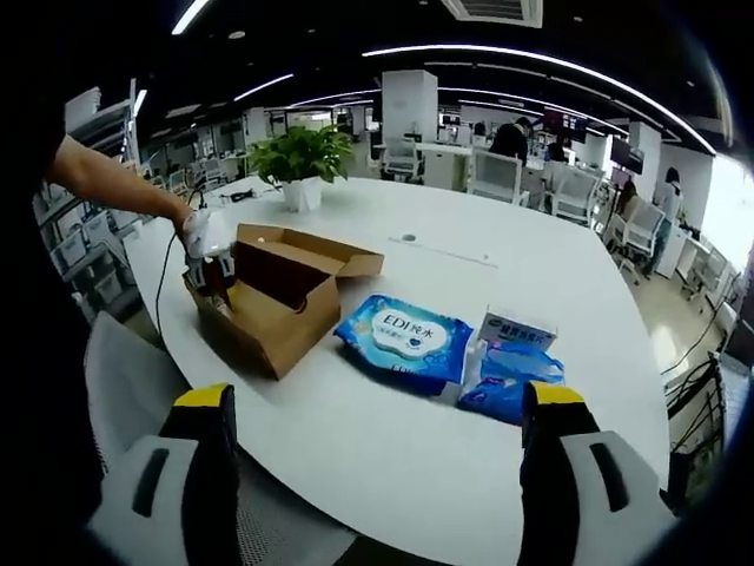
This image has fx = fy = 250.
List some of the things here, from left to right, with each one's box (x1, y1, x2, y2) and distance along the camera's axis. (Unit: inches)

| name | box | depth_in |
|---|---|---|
| white office chair | [168, 170, 188, 196] | 153.0 |
| brown cardboard box | [185, 224, 384, 380] | 18.3 |
| white office chair | [203, 159, 224, 191] | 189.5 |
| green potted plant | [250, 126, 351, 211] | 27.7 |
| blue plastic package | [335, 295, 472, 396] | 12.3 |
| white office chair | [383, 139, 421, 182] | 127.1 |
| blue plastic package | [457, 341, 564, 424] | 10.4 |
| white office chair | [468, 149, 529, 206] | 71.6 |
| small white box | [478, 307, 557, 351] | 13.0 |
| white office chair | [553, 164, 601, 228] | 67.5 |

